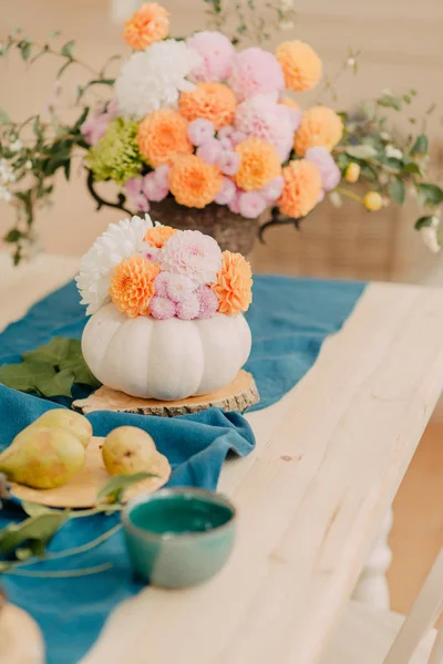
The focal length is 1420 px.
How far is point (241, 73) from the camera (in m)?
1.91
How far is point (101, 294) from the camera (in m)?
1.63
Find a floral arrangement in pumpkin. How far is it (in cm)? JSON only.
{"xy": [163, 272], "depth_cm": 159.8}
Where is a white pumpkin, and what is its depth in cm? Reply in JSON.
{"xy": [164, 352], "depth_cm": 158.7}
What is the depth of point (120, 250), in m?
1.62
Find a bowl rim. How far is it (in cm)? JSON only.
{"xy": [177, 493], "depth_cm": 131.1}
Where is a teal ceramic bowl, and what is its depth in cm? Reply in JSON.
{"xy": [178, 536], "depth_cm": 127.7}
